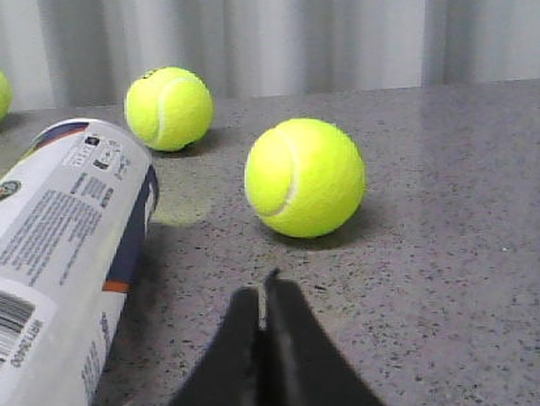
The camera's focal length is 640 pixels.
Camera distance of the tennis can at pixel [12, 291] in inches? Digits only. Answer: 8
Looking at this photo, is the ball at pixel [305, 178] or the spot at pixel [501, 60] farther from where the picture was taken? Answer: spot at pixel [501, 60]
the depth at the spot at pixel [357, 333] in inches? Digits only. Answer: 11
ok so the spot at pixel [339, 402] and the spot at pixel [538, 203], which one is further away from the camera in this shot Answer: spot at pixel [538, 203]
